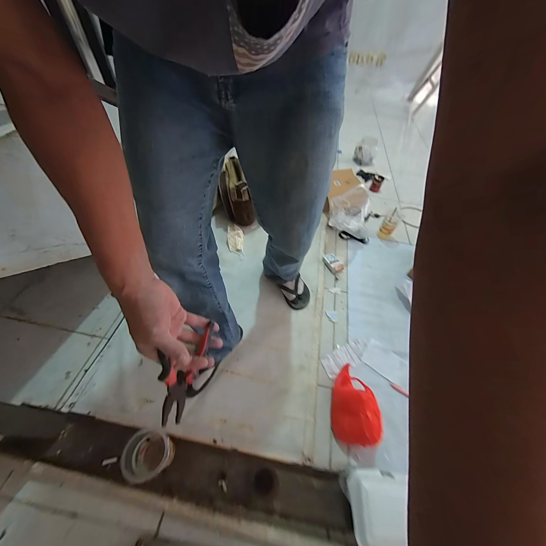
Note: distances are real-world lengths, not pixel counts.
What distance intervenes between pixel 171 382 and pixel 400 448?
688 millimetres

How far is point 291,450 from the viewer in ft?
2.114

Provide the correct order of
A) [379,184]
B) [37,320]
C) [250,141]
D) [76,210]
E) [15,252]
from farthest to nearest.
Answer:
[379,184] > [37,320] > [15,252] > [250,141] > [76,210]

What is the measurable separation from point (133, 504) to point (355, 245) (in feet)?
3.917

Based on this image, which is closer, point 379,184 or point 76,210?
point 76,210

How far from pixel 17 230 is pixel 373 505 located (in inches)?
39.40

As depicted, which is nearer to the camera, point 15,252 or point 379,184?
point 15,252

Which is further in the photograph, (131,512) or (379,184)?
(379,184)

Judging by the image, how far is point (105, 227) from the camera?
0.913ft

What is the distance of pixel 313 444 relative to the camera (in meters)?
0.655

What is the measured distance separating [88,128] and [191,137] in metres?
0.154

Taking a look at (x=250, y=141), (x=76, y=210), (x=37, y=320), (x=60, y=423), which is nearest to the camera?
(x=76, y=210)

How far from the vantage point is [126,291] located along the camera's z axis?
0.926ft

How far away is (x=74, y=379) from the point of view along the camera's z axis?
71.6 centimetres

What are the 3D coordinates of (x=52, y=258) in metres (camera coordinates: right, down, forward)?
(-0.589, -0.040, 0.613)

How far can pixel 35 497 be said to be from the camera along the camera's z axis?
0.550 m

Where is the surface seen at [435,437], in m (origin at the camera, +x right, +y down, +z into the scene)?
(0.091, 0.092, 0.128)

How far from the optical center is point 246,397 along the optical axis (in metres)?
0.720

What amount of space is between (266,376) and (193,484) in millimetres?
320

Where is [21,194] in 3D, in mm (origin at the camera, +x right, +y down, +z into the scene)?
(-566, -177, 518)

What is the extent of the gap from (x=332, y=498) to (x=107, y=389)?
69.5 cm

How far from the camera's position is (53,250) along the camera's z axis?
2.020 ft

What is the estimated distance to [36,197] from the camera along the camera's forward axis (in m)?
0.552
